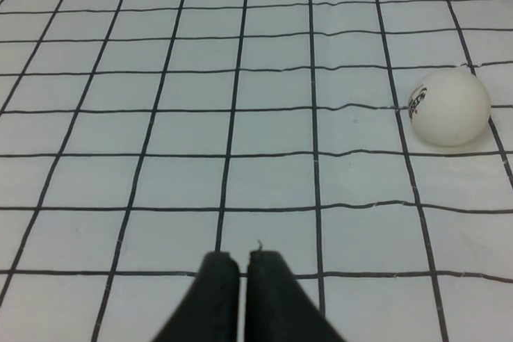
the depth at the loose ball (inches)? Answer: 12.3 inches
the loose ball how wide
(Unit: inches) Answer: 1.6 inches
